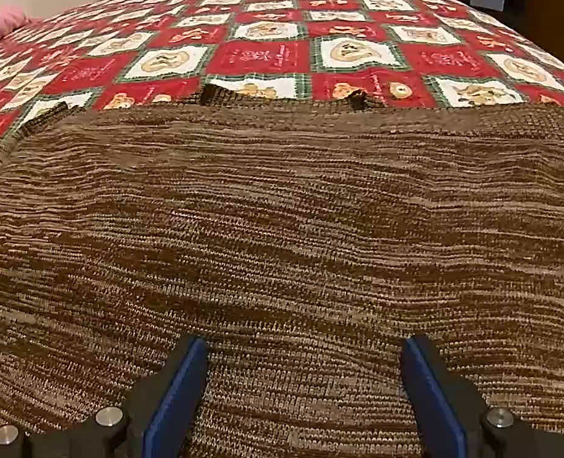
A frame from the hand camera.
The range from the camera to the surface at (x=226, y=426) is 10.0 centimetres.
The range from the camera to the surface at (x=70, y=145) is 20.9 centimetres.
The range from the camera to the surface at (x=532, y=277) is 12.1 centimetres.
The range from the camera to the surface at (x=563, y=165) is 15.7 centimetres.
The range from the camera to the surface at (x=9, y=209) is 17.3 centimetres.
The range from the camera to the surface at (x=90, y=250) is 14.1 centimetres.
